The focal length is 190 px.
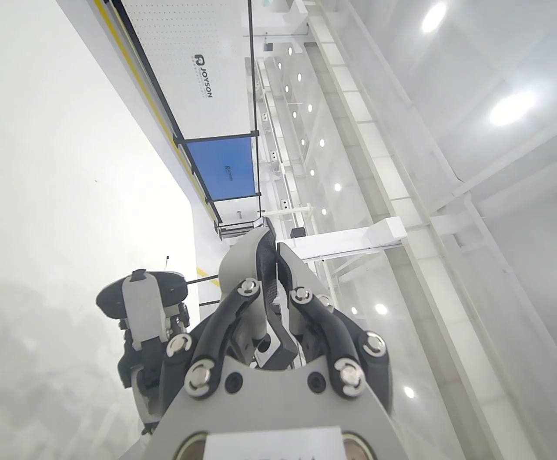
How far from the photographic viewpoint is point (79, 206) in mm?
250

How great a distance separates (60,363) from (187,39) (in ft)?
5.93

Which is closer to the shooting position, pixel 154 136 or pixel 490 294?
pixel 154 136

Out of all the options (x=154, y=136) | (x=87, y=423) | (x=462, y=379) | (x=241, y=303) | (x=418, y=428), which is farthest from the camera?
(x=418, y=428)

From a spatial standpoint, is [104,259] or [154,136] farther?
[154,136]

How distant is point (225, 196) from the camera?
263.3 cm

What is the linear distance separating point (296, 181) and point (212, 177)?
128.08 inches

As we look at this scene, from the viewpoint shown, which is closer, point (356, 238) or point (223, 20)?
point (223, 20)

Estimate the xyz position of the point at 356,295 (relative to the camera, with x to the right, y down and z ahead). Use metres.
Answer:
(1.853, 1.360, 4.236)

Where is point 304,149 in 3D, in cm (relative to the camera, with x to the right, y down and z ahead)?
(85.4, -222.3, 507.2)

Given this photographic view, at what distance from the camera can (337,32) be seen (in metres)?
4.04

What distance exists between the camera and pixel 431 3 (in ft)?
8.56

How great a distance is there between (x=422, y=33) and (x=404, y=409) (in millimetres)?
5816

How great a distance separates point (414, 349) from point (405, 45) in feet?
15.59

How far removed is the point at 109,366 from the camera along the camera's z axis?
262 mm

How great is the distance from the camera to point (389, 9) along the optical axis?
10.425ft

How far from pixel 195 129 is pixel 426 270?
11.002 feet

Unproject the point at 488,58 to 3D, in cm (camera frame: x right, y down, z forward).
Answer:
(234.3, -190.4, 209.4)

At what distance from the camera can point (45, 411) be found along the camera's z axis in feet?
0.60

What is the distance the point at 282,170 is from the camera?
5051 millimetres

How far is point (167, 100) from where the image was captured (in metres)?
1.54

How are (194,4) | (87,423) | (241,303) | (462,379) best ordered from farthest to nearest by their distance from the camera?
(462,379)
(194,4)
(87,423)
(241,303)

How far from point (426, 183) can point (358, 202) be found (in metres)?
1.16
